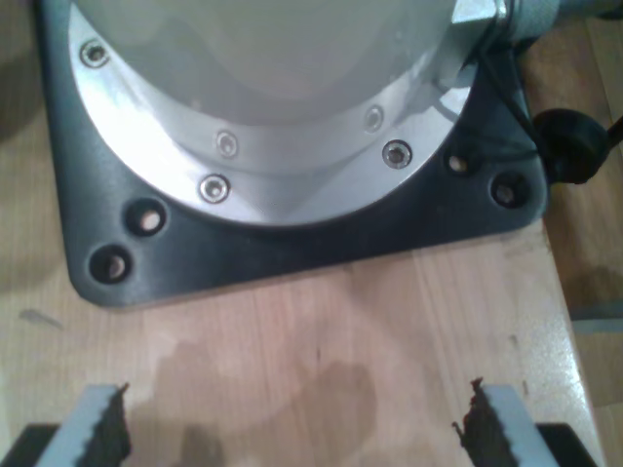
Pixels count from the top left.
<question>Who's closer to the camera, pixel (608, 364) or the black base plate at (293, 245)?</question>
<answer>the black base plate at (293, 245)</answer>
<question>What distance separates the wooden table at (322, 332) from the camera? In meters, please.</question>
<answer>0.181m</answer>
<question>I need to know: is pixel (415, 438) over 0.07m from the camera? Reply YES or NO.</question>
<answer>YES</answer>
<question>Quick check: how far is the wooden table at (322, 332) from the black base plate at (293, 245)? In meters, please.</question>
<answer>0.028m</answer>
